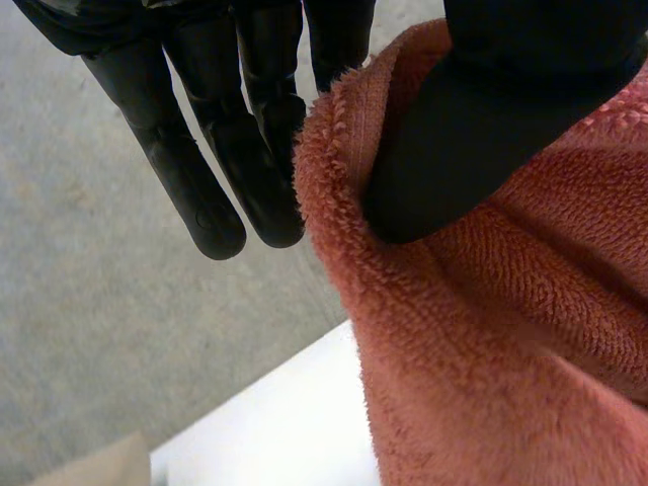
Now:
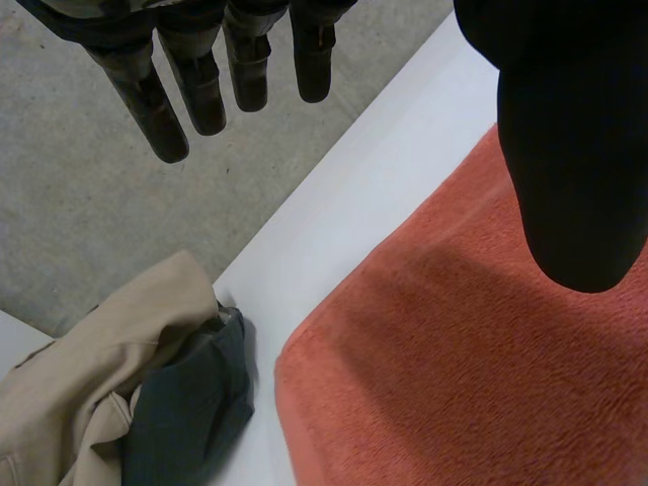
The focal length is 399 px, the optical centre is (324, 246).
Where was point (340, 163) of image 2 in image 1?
[307, 376]
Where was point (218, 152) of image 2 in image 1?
[204, 328]
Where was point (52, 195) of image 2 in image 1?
[40, 332]
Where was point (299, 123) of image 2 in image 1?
[283, 319]
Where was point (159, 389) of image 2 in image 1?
out of view
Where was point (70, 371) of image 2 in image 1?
out of view
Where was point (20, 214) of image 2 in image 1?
[2, 342]
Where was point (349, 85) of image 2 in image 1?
[336, 298]
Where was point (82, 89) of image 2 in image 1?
[108, 252]
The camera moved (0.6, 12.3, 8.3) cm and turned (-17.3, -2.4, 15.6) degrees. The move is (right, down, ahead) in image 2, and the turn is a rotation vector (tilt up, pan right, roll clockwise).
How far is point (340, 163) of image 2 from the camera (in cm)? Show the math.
Same point in image 1: (307, 376)
Lens distortion: small
Corrected for the turn = (307, 376) rotated by (17.3, 2.4, -15.6) degrees = (342, 250)
Parallax in y = 250 - 163 = 87 px
Pixels from centre = 250 - 246 = 4 px
Depth = (focal length · move down - pixels from centre · move ahead) / parallax = (399 · 12.3 - 4 · 8.3) / 87 = (4907.7 - 33.2) / 87 = 4874.5 / 87 = 56.0 cm
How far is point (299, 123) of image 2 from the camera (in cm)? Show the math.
Same point in image 1: (283, 319)
Lens distortion: small
Corrected for the turn = (283, 319) rotated by (17.3, 2.4, -15.6) degrees = (305, 205)
Parallax in y = 205 - 123 = 82 px
Pixels from centre = 205 - 246 = -41 px
Depth = (focal length · move down - pixels from centre · move ahead) / parallax = (399 · 12.3 - (-41) · 8.3) / 82 = (4907.7 - (-340.3)) / 82 = 5248 / 82 = 64.0 cm
